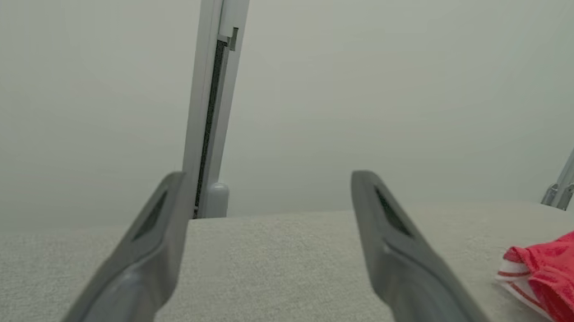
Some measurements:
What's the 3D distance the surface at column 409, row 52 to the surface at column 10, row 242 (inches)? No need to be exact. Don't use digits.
Twenty-six inches.
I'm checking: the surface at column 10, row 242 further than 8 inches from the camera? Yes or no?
Yes.
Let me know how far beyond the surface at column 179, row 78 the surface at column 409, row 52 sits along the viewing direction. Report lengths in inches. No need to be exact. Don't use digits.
Six inches.
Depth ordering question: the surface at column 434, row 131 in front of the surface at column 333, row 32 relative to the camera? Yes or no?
No.
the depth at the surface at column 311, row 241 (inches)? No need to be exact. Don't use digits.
Fourteen inches.
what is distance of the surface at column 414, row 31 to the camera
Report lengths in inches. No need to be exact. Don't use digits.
Twenty-eight inches.
